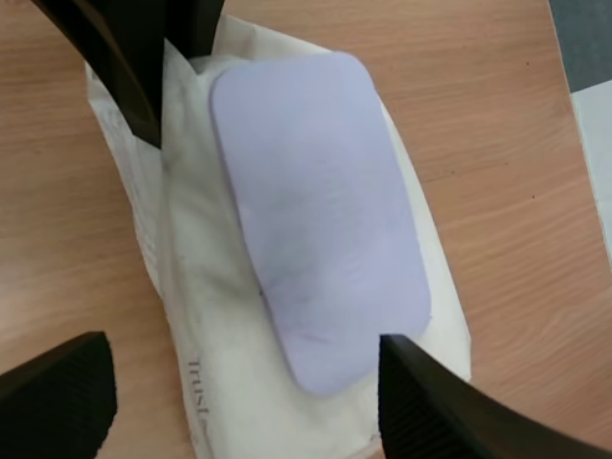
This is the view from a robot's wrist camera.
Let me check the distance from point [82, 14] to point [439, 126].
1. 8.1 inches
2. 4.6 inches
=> 1.
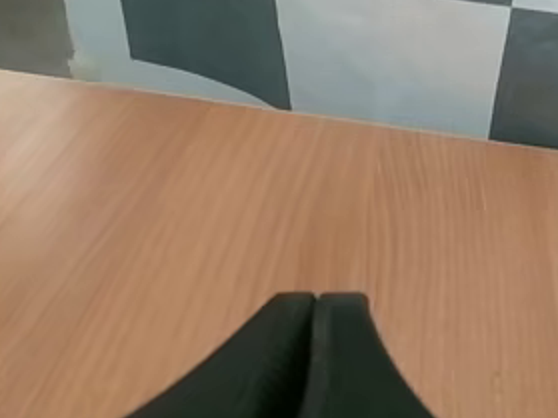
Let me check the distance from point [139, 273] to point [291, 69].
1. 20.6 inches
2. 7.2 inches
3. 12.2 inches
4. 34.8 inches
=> 2.
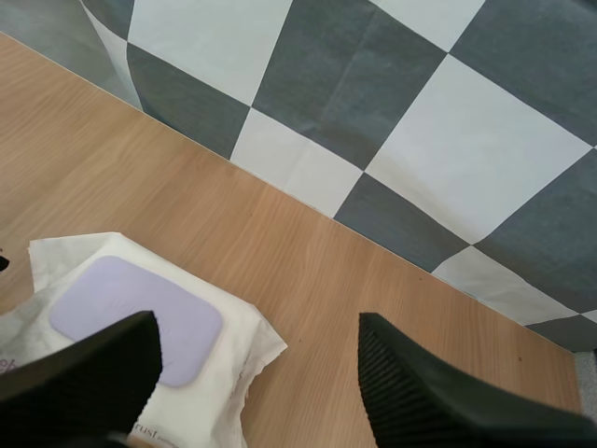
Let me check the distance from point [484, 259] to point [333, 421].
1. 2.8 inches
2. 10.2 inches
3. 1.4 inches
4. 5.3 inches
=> 2.
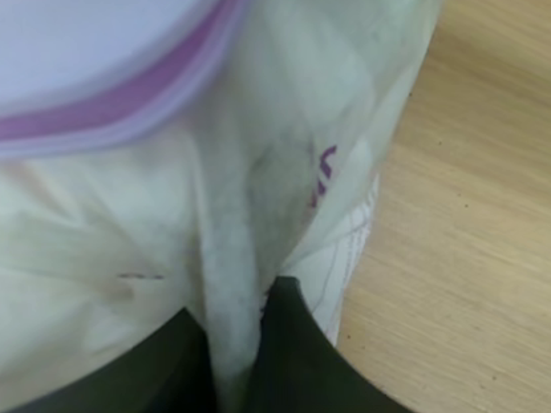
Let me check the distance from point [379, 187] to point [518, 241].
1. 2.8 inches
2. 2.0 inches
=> 2.
